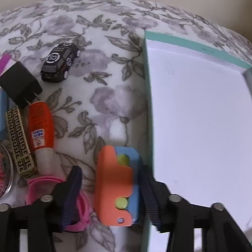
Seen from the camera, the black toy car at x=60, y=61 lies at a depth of 158 mm.
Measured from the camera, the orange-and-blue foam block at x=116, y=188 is 114 mm away.
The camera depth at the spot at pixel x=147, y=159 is 144 mm.
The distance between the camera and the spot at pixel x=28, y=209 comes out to 62 mm.
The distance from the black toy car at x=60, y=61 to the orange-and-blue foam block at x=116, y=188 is 151 mm.
